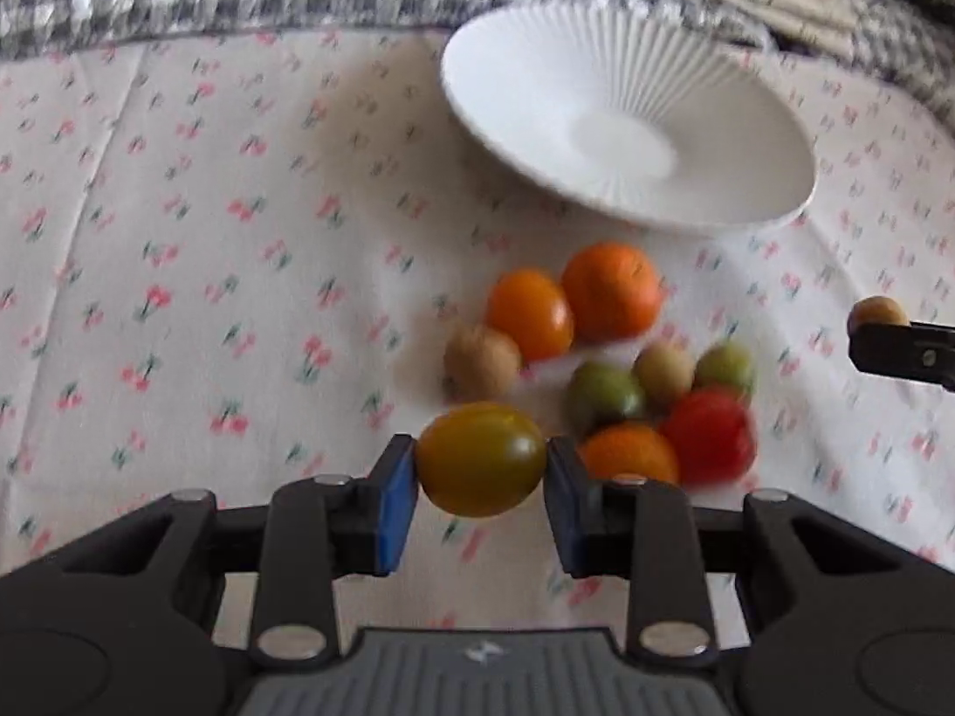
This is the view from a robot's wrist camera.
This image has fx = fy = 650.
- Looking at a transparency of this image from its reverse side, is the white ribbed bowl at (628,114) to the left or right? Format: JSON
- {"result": "left"}
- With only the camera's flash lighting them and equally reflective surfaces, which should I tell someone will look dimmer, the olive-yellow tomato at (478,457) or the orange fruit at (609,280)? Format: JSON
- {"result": "the orange fruit"}
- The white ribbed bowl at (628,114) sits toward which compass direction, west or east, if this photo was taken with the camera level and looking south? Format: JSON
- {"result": "west"}
